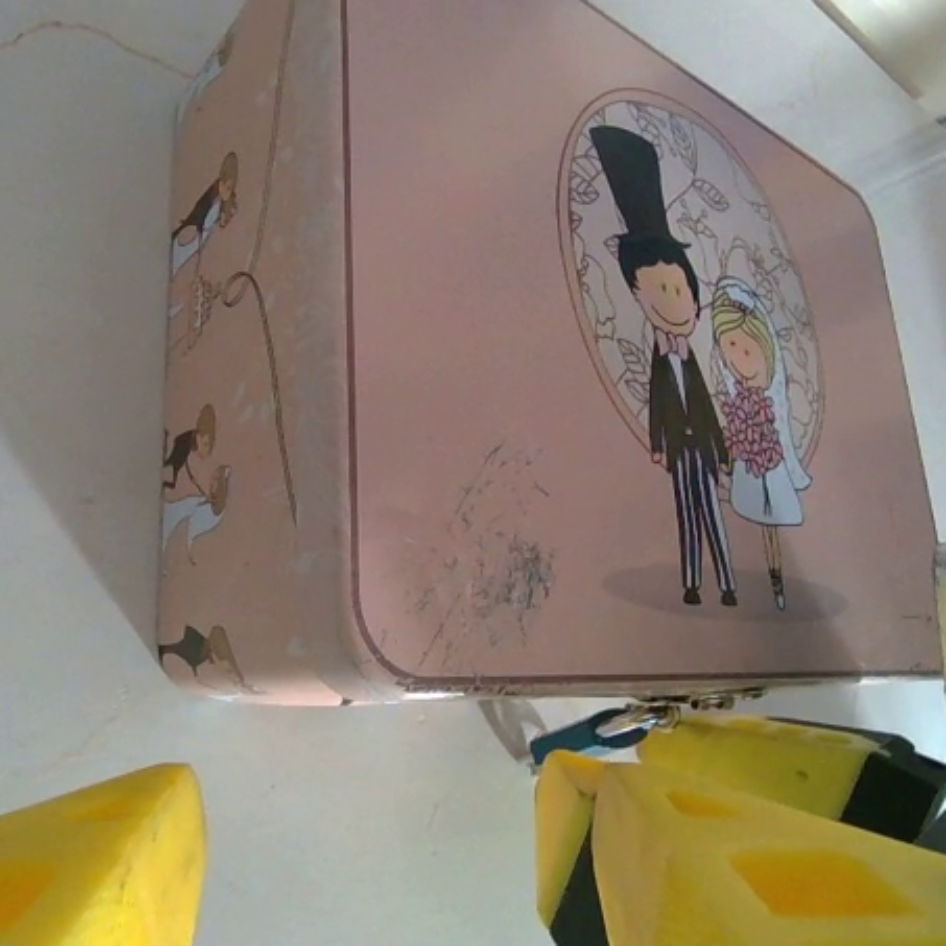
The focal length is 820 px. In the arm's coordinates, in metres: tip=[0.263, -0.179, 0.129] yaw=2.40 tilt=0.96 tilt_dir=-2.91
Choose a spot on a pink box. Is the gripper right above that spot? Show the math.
Pink box: pixel (539, 401)
Spot straight below the gripper: (76, 780)
Offset right in the picture ~ 0.059 m
Offset up in the picture ~ 0.075 m
Picture right, in the arm's axes = (cos(yaw), sin(yaw)) = (cos(2.40), sin(2.40)) = (-0.737, 0.675)
Picture up, in the arm's axes = (-sin(yaw), cos(yaw)) = (-0.675, -0.737)
Move = offset right * picture right + offset up * picture up = 0.059 * (-0.737, 0.675) + 0.075 * (-0.675, -0.737) = (-0.094, -0.015) m
Target = tip + move = (0.263, -0.179) + (-0.094, -0.015) = (0.169, -0.194) m
Distance to move = sqrt((-0.094)**2 + (-0.015)**2) = 0.095 m
Lined up (within 0.02 m)? 0.095 >= 0.02, so no
